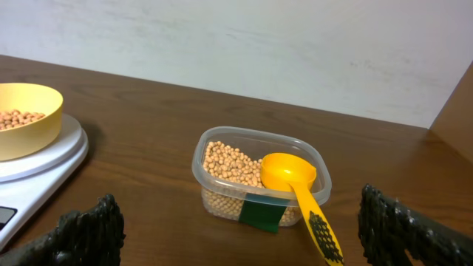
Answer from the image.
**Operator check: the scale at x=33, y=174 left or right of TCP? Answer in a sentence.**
Compared with the jaws, the scale is off to the left.

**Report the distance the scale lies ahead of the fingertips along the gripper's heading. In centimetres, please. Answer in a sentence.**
Depth-wise, along the approach, the scale lies in front of the fingers by 14.8 centimetres.

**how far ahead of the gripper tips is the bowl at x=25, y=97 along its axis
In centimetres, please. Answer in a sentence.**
For the fingertips to be even with the bowl at x=25, y=97, the arm must advance 22.9 centimetres.

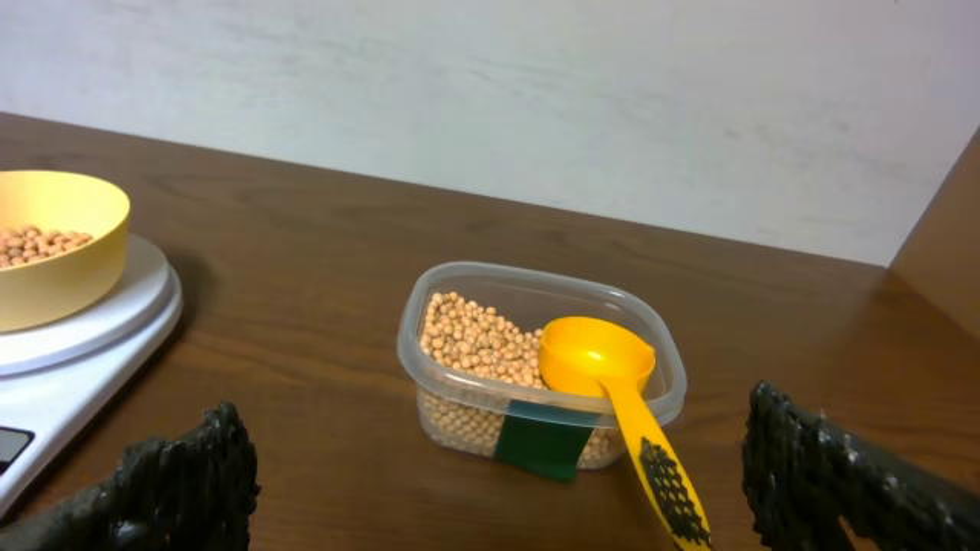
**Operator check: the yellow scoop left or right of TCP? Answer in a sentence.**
Compared with the jaws, the yellow scoop is off to the right.

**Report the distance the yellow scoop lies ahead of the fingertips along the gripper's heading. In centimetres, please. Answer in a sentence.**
Depth-wise, along the approach, the yellow scoop lies in front of the fingers by 17.5 centimetres.

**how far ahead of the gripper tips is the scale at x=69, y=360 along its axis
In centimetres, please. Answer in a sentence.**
For the fingertips to be even with the scale, the arm must advance 14.8 centimetres.

